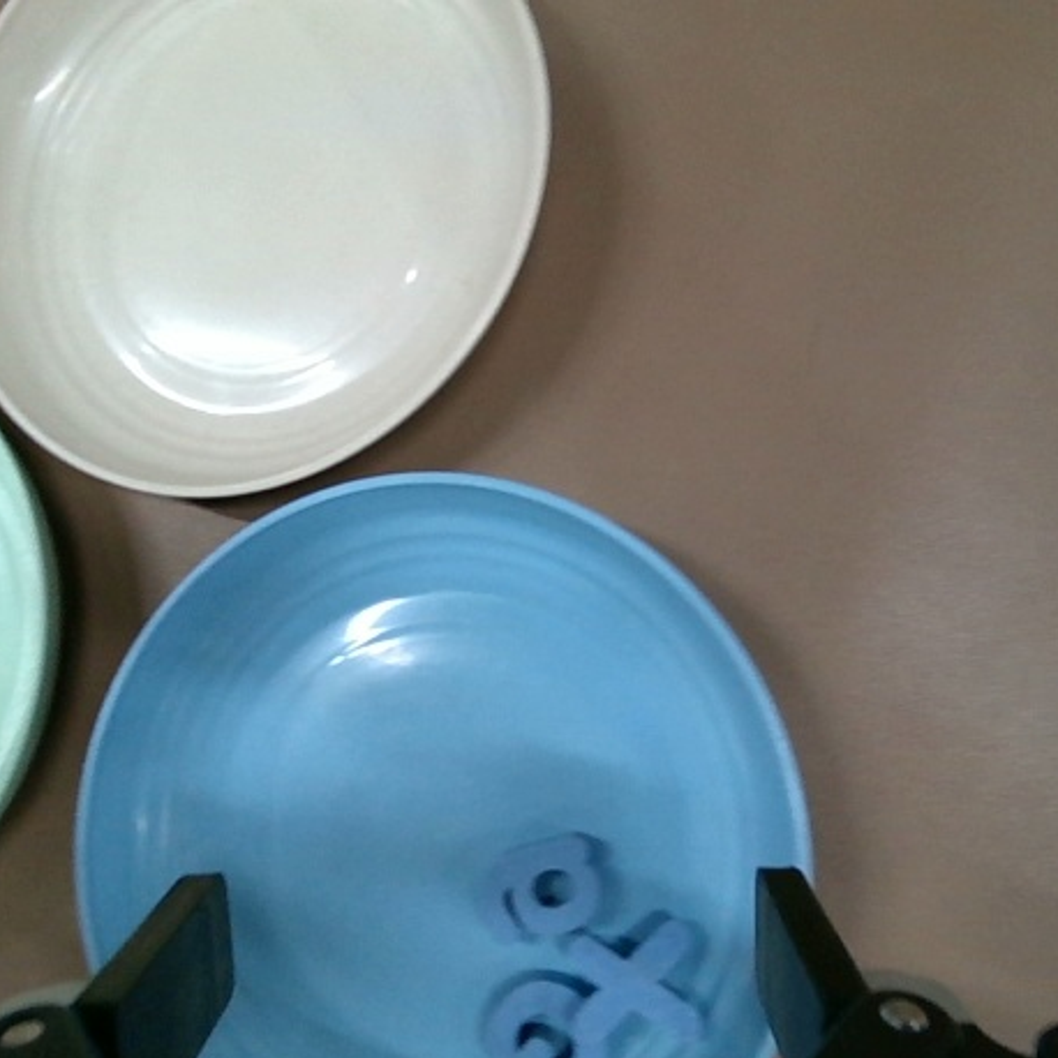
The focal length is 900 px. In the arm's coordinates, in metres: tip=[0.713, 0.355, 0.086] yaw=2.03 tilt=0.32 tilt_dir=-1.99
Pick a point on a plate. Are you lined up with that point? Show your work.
Plate: at (421, 680)
Going straight down, the gripper lands at: (573, 815)
Gap right in the picture ≈ -0.043 m
Gap up in the picture ≈ 0.037 m
Picture right, in the arm's axes = (cos(yaw), sin(yaw)) = (cos(2.03), sin(2.03)) = (-0.443, 0.896)
Picture up, in the arm's axes = (-sin(yaw), cos(yaw)) = (-0.896, -0.443)
Move = gap right × picture right + gap up × picture up = -0.043 × (-0.443, 0.896) + 0.037 × (-0.896, -0.443) = (-0.014, -0.055) m
Target = tip + move = (0.713, 0.355) + (-0.014, -0.055) = (0.699, 0.300) m
Distance to move = √((-0.014)² + (-0.055)²) = 0.057 m
Lined up (within 0.02 m)? 0.057 ≥ 0.02, so no
